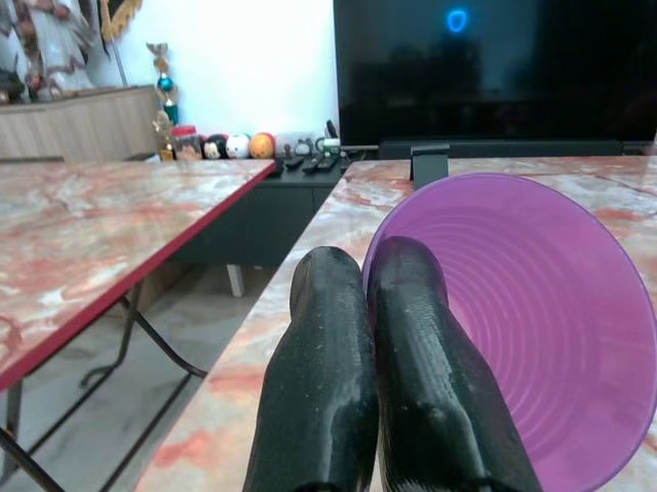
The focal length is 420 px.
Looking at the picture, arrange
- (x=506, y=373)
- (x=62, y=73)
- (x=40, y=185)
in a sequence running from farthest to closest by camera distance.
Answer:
(x=62, y=73)
(x=40, y=185)
(x=506, y=373)

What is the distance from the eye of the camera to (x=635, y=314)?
9.9cm

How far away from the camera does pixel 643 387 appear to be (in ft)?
0.308

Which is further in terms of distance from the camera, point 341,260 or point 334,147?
point 334,147

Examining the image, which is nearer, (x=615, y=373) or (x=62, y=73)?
(x=615, y=373)

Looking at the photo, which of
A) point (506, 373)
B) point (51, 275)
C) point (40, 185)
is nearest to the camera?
point (506, 373)

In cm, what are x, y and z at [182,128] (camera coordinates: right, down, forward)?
(-60.4, -47.4, 166.6)

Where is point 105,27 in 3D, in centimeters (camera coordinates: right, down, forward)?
(-93.7, -90.7, 170.4)

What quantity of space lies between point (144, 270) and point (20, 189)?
682mm

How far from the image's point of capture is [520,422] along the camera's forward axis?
11.9 centimetres

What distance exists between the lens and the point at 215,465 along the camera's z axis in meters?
0.292

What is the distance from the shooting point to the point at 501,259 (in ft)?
0.436

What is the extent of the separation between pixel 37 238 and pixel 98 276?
0.800ft

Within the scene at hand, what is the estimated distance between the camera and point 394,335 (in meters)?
0.069

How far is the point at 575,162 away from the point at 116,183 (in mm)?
1038

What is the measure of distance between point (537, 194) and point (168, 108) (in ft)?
6.334

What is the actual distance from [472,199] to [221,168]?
0.998 m

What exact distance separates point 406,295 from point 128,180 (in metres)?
1.068

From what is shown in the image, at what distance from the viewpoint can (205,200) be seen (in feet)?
2.734

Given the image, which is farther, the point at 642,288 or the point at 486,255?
the point at 486,255

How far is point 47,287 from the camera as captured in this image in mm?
543

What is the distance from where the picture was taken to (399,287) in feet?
0.263

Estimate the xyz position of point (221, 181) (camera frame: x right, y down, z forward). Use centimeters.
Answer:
(-25.2, -14.6, 94.2)
